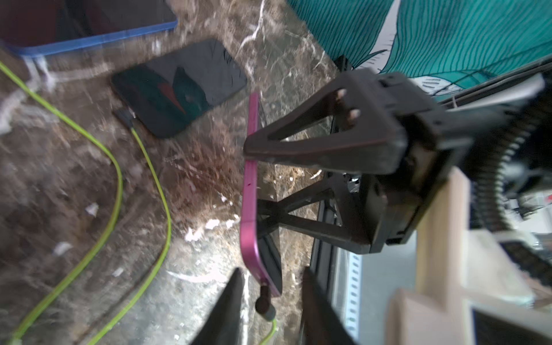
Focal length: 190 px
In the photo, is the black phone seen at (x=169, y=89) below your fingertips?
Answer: No.
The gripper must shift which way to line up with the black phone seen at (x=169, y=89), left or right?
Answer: Left.
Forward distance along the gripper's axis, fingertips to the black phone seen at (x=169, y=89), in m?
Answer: Around 0.159 meters.
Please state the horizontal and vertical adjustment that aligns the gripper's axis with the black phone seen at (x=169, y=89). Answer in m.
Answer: Left: 0.109 meters, up: 0.064 meters.
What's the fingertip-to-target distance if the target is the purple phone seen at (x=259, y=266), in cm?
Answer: Around 0.9 centimeters.
